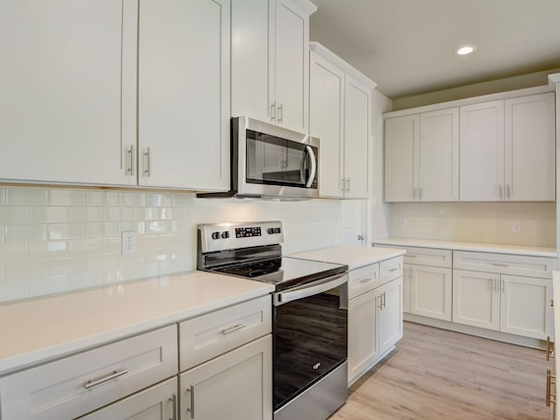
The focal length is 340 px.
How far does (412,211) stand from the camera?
425cm

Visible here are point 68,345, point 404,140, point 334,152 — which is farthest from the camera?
point 404,140

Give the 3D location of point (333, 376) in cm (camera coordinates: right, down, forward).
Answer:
(32, 100, 203)

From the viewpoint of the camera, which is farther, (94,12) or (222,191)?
(222,191)

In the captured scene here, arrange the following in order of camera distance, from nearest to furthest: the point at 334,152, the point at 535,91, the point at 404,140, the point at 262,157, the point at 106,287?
1. the point at 106,287
2. the point at 262,157
3. the point at 334,152
4. the point at 535,91
5. the point at 404,140

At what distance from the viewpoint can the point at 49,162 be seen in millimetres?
1109

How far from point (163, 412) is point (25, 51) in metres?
1.28

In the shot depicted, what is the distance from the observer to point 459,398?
2294 mm

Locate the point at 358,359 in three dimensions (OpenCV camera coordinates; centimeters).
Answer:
(54, 103, 232)

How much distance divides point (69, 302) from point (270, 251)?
134cm

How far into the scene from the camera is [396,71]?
11.4 feet

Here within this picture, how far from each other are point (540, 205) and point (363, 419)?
2.88 m

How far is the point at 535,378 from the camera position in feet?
8.50

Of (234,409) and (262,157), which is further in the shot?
(262,157)

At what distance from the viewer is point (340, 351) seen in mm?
2107

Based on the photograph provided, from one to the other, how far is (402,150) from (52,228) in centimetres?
370

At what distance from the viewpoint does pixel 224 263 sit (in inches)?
79.3

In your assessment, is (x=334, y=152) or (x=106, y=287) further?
(x=334, y=152)

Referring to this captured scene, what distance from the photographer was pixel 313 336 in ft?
6.08

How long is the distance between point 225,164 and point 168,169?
35cm

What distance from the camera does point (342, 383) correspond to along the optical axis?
2133mm

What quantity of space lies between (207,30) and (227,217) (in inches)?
41.2

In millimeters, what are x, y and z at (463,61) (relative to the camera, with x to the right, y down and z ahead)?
(1719, -1399, 3231)
